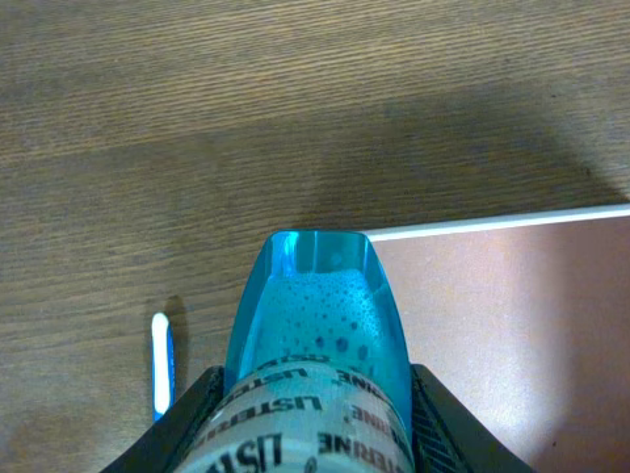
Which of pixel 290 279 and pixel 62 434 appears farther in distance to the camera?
pixel 62 434

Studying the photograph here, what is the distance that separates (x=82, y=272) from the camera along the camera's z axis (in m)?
0.227

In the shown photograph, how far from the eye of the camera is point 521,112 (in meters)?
0.224

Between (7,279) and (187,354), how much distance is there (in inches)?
4.09

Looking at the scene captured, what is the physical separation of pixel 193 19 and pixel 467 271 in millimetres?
197

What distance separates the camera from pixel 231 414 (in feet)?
0.219

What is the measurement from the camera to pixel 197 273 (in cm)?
22.6

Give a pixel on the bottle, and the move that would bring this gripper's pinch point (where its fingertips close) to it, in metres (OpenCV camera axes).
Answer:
(319,327), offset (0.000, -0.015, -0.008)

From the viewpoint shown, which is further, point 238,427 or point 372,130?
point 372,130

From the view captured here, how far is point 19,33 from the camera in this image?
0.228 metres

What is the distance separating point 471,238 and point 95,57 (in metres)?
0.221

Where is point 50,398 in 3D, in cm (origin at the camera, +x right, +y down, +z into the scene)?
(-14.1, 8.7, 22.8)

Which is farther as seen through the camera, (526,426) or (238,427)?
(526,426)

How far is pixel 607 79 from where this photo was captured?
226 mm

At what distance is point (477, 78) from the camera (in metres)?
0.224

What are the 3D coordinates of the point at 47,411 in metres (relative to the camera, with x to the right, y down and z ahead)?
(-0.143, 0.094, 0.228)

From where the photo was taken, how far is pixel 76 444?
0.228m

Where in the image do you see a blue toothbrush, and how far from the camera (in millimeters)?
[163, 361], 218 millimeters

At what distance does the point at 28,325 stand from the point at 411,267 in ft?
0.675
